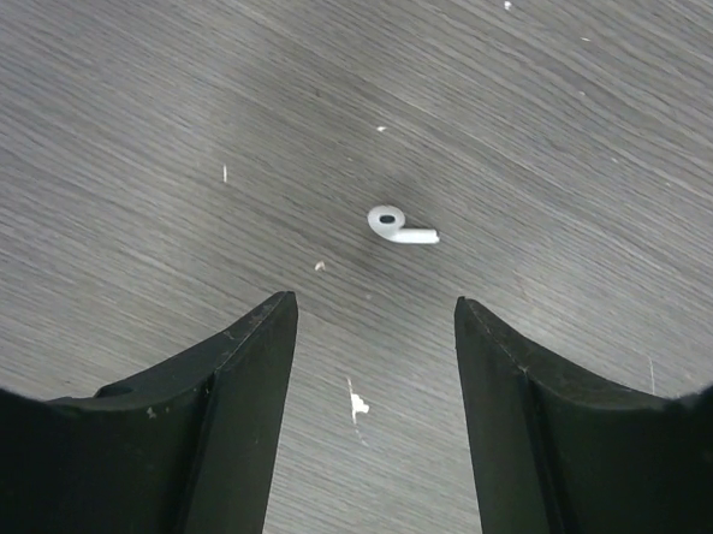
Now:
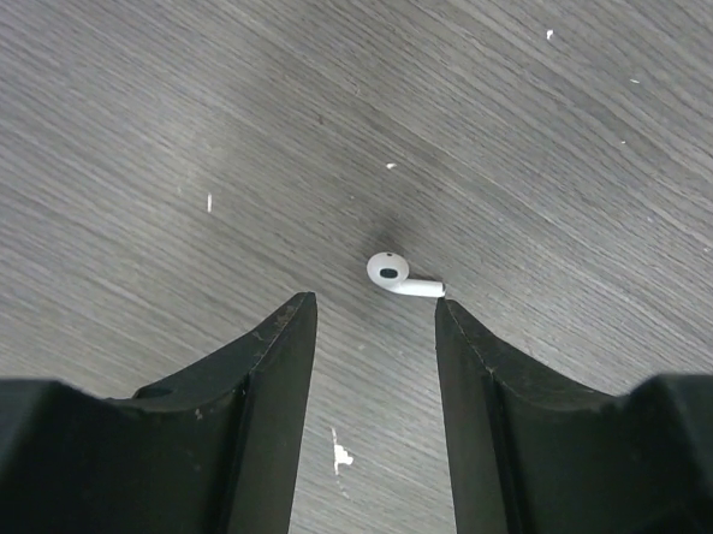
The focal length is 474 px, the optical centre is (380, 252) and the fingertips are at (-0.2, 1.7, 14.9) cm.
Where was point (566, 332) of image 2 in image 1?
[552, 269]
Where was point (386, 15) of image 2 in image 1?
out of view
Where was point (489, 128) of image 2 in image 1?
[464, 89]
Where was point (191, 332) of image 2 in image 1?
[214, 294]
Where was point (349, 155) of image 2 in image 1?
[344, 122]
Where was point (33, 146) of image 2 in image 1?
[70, 134]
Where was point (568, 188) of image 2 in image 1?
[538, 137]
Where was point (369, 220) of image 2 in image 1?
[366, 178]
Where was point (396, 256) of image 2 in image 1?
[392, 208]
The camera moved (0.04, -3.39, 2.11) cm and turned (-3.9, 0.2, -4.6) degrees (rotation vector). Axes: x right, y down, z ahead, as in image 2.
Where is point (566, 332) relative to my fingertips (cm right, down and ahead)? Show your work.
Match in image 1: (552, 269)
Lens distortion: small
Corrected for the turn = (552, 269) rotated by (3.9, -0.2, 4.6) degrees = (549, 250)
Parallax in y = 250 - 332 = -82 px
Pixels from centre = 250 - 252 = -2 px
Depth = (focal length * move down - pixels from centre * move ahead) / parallax = (474 * (-3.39) - (-2) * 2.11) / (-82) = (-1606.86 - (-4.22)) / (-82) = -1602.64 / (-82) = 19.5 cm
Right of the camera = (x - centre x) * depth / focal length = (566 - 380) * 19.5 / 474 = 7.7 cm
Down from the camera = (y - centre y) * depth / focal length = (332 - 252) * 19.5 / 474 = 3.3 cm
From the fingertips = (right, down, depth) - fingertips = (7.7, 3.3, 19.5) - (-0.2, 1.7, 14.9) = (7.9, 1.6, 4.6) cm
If I closed now, would that point be between the fingertips? no
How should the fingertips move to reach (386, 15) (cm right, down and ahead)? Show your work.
Match in image 1: out of view, so can't triangulate
Estimated depth: about 16.3 cm
Right of the camera = (x - centre x) * depth / focal length = (386 - 380) * 16.3 / 474 = 0.2 cm
Down from the camera = (y - centre y) * depth / focal length = (15 - 252) * 16.3 / 474 = -8.2 cm
From the fingertips = (right, down, depth) - fingertips = (0.2, -8.2, 16.3) - (-0.2, 1.7, 14.9) = (0.4, -9.9, 1.4) cm
If I closed now, would that point be between the fingertips? no
